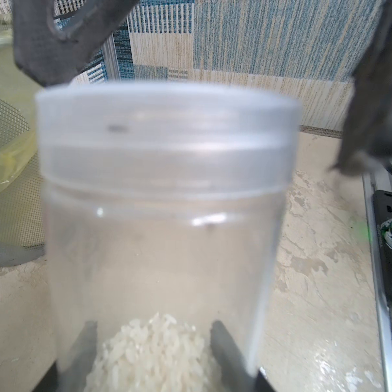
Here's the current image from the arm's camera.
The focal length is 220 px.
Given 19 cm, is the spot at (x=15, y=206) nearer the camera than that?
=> no
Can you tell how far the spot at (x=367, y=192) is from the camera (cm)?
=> 46.0 cm
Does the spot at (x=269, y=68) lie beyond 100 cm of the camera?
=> no
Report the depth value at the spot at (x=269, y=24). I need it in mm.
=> 523 mm
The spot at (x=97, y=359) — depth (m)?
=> 0.071 m
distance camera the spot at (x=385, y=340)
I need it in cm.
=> 30.6 cm
